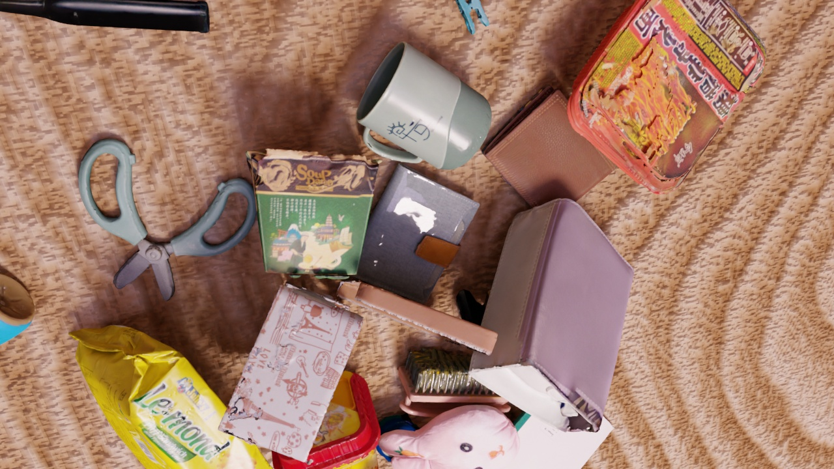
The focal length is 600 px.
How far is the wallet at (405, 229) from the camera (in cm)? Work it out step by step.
Edge pixels: (438, 183), (384, 290)
Real size ~ 12.6 cm
Size in the image = sqrt((438 - 384)**2 + (290 - 183)**2) = 120 px
Depth = focal length * real size / size in the image = 600 * 12.6 / 120 = 63.0 cm
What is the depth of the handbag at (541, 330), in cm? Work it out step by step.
Edge pixels: (579, 205), (526, 413)
Real size ~ 22.1 cm
Size in the image = sqrt((579 - 526)**2 + (413 - 205)**2) = 215 px
Depth = focal length * real size / size in the image = 600 * 22.1 / 215 = 61.7 cm
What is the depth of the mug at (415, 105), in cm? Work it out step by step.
Edge pixels: (369, 81), (476, 153)
Real size ~ 12.2 cm
Size in the image = sqrt((476 - 369)**2 + (153 - 81)**2) = 129 px
Depth = focal length * real size / size in the image = 600 * 12.2 / 129 = 56.7 cm
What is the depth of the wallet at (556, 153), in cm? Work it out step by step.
Edge pixels: (515, 112), (586, 194)
Real size ~ 11.5 cm
Size in the image = sqrt((586 - 515)**2 + (194 - 112)**2) = 108 px
Depth = focal length * real size / size in the image = 600 * 11.5 / 108 = 63.9 cm
